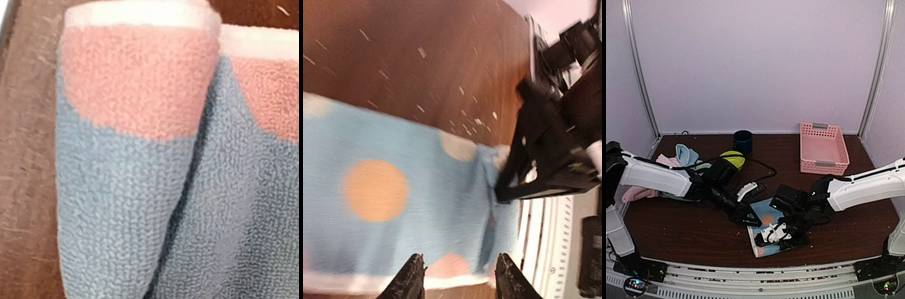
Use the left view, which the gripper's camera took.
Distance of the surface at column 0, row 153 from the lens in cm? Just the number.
10.8
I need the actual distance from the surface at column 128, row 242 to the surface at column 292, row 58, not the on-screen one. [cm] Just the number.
7.3
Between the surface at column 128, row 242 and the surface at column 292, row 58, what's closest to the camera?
surface at column 128, row 242
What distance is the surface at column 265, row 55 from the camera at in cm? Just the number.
10.4
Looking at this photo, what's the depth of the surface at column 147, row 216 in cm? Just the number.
8.1
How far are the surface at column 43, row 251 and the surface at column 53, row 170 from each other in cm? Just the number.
2.8
